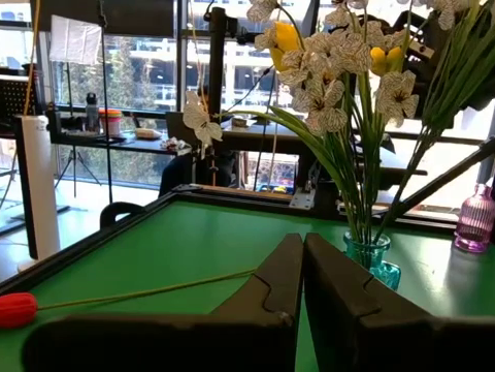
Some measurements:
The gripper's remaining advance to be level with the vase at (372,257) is 18.4 cm.
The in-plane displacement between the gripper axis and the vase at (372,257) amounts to 8.6 cm to the right and 11.6 cm down.
